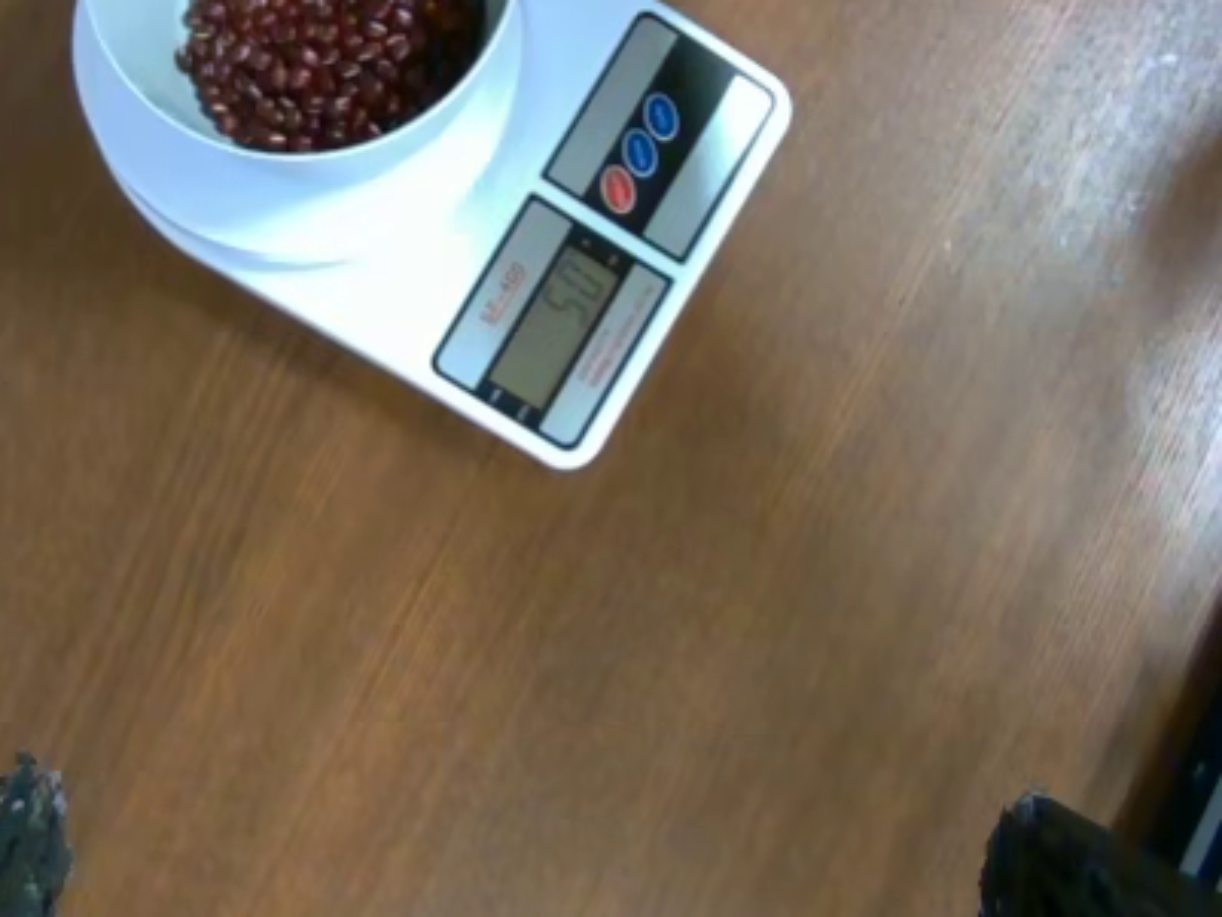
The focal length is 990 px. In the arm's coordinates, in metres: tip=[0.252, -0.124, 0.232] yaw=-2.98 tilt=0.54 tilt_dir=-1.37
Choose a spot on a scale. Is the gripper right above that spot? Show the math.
Scale: at (550, 220)
Where the gripper would land: (557, 654)
Gap right in the image ≈ -0.003 m
Gap up in the image ≈ 0.143 m
Image right, in the arm's axes = (cos(yaw), sin(yaw)) = (cos(-2.98), sin(-2.98)) = (-0.987, -0.161)
Image up, in the arm's axes = (-sin(yaw), cos(yaw)) = (0.161, -0.987)
Move = gap right · image right + gap up · image up = -0.003 · (-0.987, -0.161) + 0.143 · (0.161, -0.987) = (0.026, -0.141) m
Goal = tip + move = (0.252, -0.124) + (0.026, -0.141) = (0.278, -0.265) m
Distance to move = √(0.026² + (-0.141)²) = 0.143 m
Lined up (within 0.02 m)? 0.143 ≥ 0.02, so no
